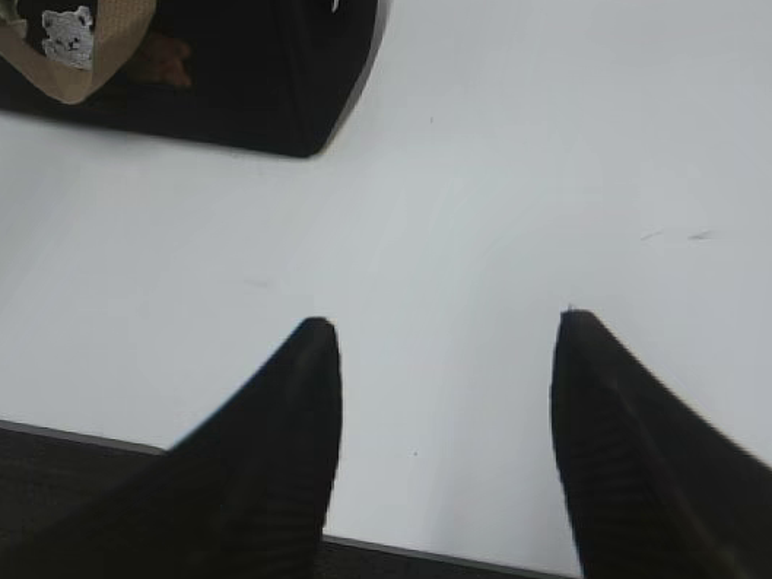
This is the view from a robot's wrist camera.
- Should the TCP slide left or right to align with the bag seen at x=206, y=31?
= left
- How far should I advance the hand so its fingertips are level with the bag seen at x=206, y=31, in inches?
= 11
